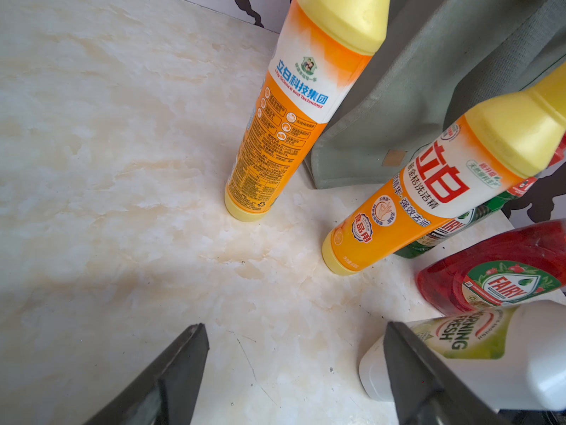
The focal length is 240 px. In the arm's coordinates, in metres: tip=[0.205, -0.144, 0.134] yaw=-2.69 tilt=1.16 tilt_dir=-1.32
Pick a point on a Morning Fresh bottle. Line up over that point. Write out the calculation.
Morning Fresh bottle: pixel (535, 355)
Going straight down, the gripper lands at: (228, 366)
Offset right in the picture ≈ 0.136 m
Offset up in the picture ≈ 0.000 m
Picture right, in the arm's axes = (cos(yaw), sin(yaw)) = (cos(-2.69), sin(-2.69)) = (-0.900, -0.436)
Picture up, in the arm's axes = (-sin(yaw), cos(yaw)) = (0.436, -0.900)
Move = offset right × picture right + offset up × picture up = 0.136 × (-0.900, -0.436) + 0.000 × (0.436, -0.900) = (-0.122, -0.059) m
Target = tip + move = (0.205, -0.144) + (-0.122, -0.059) = (0.083, -0.203) m
Length of the move = √((-0.122)² + (-0.059)²) = 0.136 m
Lined up already (within 0.02 m)? 0.136 ≥ 0.02, so no
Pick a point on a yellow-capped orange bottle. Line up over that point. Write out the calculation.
Yellow-capped orange bottle: pixel (497, 146)
Going straight down, the gripper lands at: (228, 366)
Offset right in the picture ≈ 0.099 m
Offset up in the picture ≈ 0.090 m
Picture right, in the arm's axes = (cos(yaw), sin(yaw)) = (cos(-2.69), sin(-2.69)) = (-0.900, -0.436)
Picture up, in the arm's axes = (-sin(yaw), cos(yaw)) = (0.436, -0.900)
Move = offset right × picture right + offset up × picture up = 0.099 × (-0.900, -0.436) + 0.090 × (0.436, -0.900) = (-0.050, -0.124) m
Target = tip + move = (0.205, -0.144) + (-0.050, -0.124) = (0.155, -0.268) m
Length of the move = √((-0.050)² + (-0.124)²) = 0.134 m
Lined up already (within 0.02 m)? 0.134 ≥ 0.02, so no
